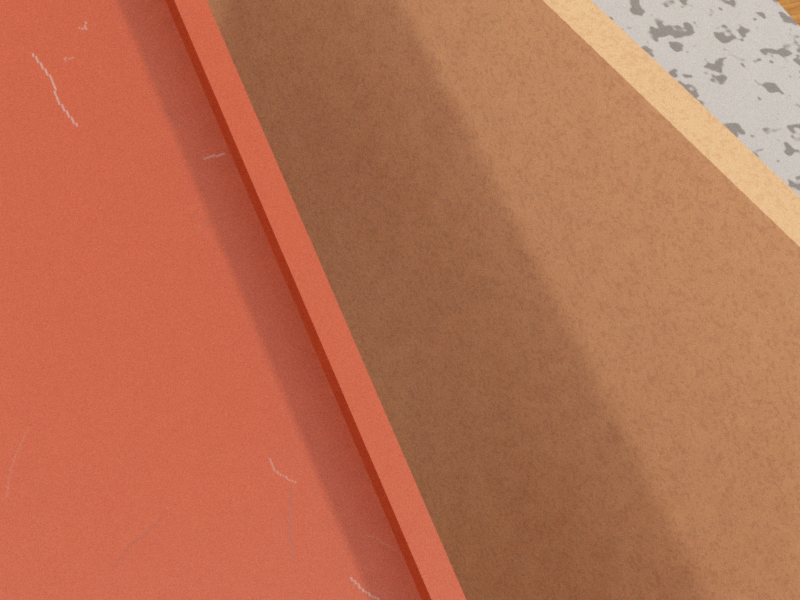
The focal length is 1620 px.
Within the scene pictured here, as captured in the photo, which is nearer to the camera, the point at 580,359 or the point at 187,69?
the point at 187,69

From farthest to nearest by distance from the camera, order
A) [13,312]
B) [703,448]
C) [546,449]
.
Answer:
[546,449] → [703,448] → [13,312]

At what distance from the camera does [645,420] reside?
233 mm

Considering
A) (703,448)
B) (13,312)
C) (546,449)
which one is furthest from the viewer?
(546,449)

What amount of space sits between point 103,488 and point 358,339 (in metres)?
0.113

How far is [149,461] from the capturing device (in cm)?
18.3

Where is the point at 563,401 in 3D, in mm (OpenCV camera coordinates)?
(25, 15, 247)

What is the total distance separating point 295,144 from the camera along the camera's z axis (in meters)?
0.283

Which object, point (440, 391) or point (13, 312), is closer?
point (13, 312)

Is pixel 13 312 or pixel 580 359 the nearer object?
pixel 13 312

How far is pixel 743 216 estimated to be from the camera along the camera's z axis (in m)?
0.202

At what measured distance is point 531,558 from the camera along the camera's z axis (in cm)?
27.2

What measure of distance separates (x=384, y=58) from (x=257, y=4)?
3.5cm

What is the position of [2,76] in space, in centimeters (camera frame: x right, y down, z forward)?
(-4.7, -2.6, 19.2)

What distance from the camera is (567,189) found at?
228 mm

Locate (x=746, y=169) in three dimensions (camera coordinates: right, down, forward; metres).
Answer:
(0.043, -0.016, 0.203)

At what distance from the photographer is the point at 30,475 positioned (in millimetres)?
181

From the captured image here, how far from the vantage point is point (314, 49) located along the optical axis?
10.51 inches

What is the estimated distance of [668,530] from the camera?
238 millimetres

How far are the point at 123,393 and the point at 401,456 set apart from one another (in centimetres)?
3.3

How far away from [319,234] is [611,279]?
0.076 metres

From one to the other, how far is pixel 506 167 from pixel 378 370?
64 mm
